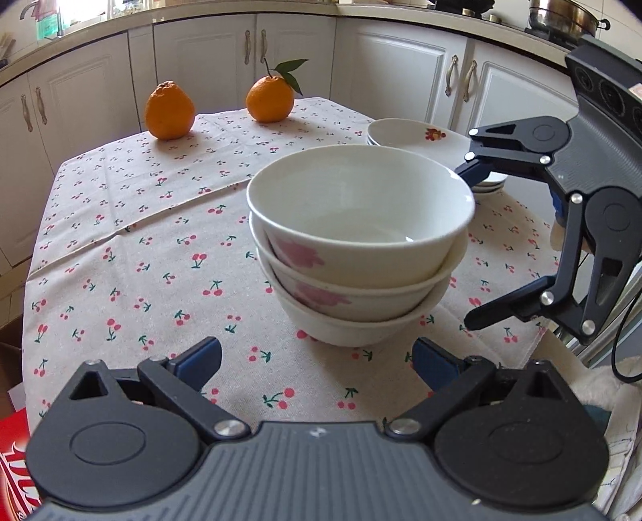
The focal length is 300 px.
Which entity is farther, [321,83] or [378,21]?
[321,83]

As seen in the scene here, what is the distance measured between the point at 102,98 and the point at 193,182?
2.756 ft

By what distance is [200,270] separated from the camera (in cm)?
21.6

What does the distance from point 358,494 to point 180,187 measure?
329mm

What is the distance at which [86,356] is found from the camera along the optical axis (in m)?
0.152

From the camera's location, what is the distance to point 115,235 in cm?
23.6

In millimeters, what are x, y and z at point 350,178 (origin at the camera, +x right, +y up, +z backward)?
(21, 59, -187)

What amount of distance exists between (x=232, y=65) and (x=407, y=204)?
1.083 meters

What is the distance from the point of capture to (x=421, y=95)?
854 millimetres

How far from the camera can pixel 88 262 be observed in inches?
8.13

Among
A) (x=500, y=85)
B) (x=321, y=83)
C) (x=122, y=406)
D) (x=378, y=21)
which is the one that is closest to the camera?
(x=122, y=406)

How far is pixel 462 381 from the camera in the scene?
0.082 m

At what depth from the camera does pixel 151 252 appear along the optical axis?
0.739ft

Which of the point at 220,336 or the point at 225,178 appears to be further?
the point at 225,178

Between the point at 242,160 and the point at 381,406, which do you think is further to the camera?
the point at 242,160

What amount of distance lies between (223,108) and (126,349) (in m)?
1.106

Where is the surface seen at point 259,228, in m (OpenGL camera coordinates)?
(-0.027, 0.019, -0.135)

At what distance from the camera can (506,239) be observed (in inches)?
10.82

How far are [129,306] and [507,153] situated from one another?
291mm

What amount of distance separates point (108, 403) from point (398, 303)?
109mm

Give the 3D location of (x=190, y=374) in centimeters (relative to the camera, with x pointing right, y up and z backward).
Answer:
(-5.1, -4.2, -10.6)

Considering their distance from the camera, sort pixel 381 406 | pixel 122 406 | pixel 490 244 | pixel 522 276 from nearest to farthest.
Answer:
pixel 122 406, pixel 381 406, pixel 522 276, pixel 490 244

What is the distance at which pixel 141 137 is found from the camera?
0.408 metres
